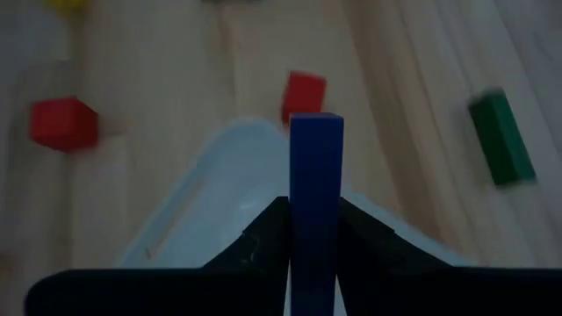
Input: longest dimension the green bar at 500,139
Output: 72 mm.
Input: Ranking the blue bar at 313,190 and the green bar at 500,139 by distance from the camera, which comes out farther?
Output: The green bar.
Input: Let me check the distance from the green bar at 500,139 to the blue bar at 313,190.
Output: 202 mm.
